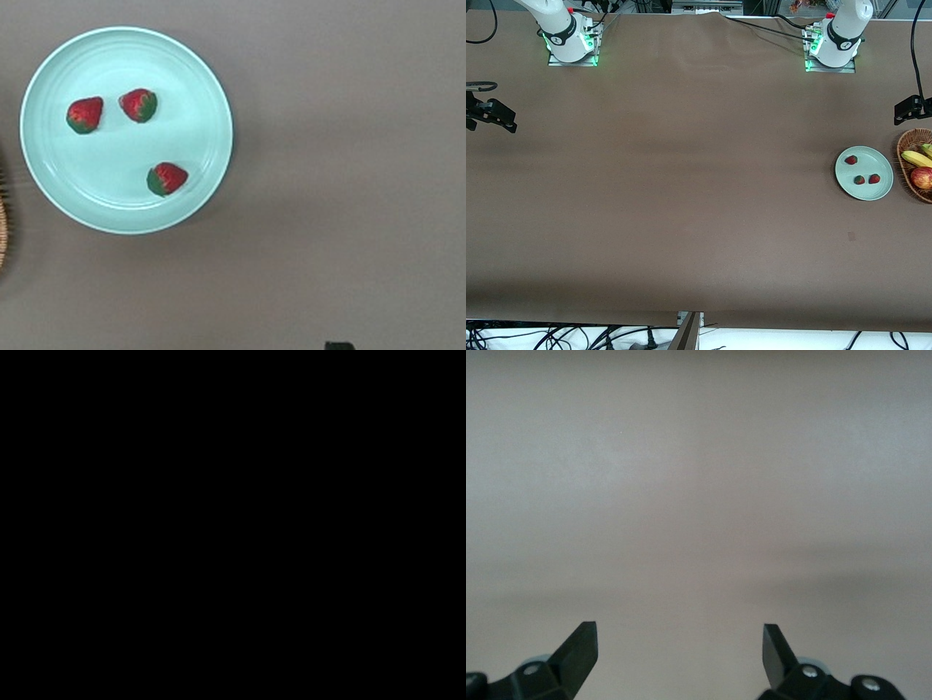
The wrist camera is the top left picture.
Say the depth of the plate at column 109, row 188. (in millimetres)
544mm.

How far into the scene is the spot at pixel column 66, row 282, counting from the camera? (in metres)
0.579m.

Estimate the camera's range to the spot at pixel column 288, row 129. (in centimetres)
54.3cm.

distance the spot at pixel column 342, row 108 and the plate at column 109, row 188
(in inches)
9.4in.

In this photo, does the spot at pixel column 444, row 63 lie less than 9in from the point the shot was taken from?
Nope.

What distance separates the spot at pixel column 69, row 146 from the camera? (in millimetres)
530mm.

